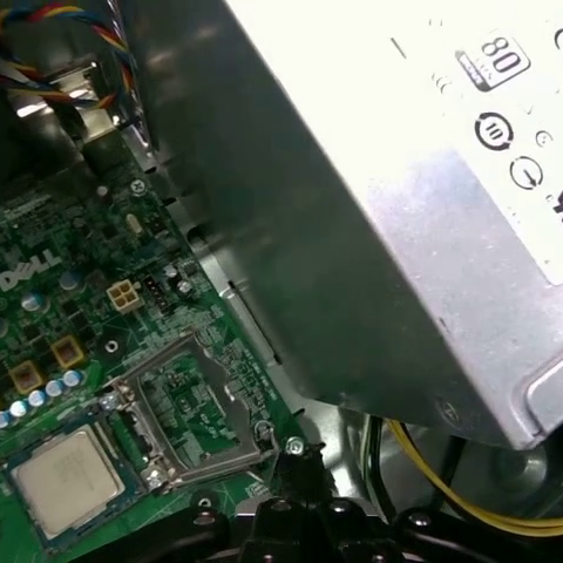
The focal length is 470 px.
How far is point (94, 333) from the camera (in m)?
0.194
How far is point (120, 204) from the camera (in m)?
0.206
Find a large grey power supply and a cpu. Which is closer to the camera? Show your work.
Large grey power supply: pixel (426, 177), depth ≈ 7.0 cm
Cpu: pixel (67, 474), depth ≈ 17.8 cm
Comparison: 7.0 < 17.8
Closer to the camera: large grey power supply
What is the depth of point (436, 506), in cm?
20.8
